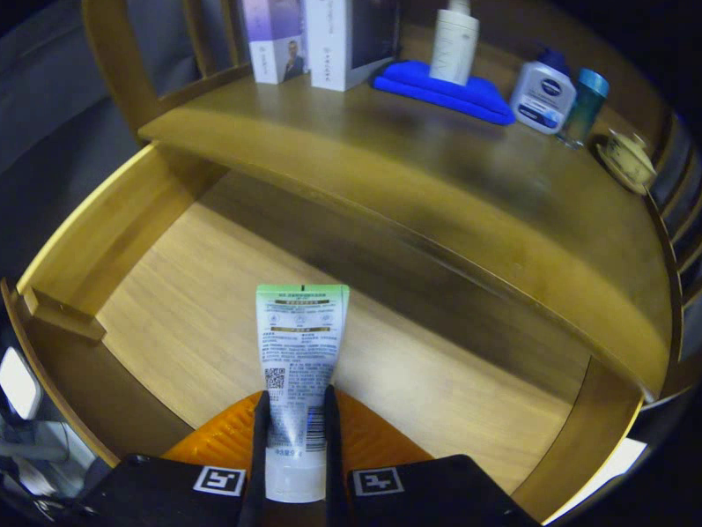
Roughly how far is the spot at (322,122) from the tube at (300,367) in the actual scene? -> 18.5 centimeters
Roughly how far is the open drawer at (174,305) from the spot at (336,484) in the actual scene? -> 22.5 centimeters
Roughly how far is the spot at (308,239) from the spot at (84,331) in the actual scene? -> 23.8 centimeters
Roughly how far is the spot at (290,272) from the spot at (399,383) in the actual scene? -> 14.0 centimeters
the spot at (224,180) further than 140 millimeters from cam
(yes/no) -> yes
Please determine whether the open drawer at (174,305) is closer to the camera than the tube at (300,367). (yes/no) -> no
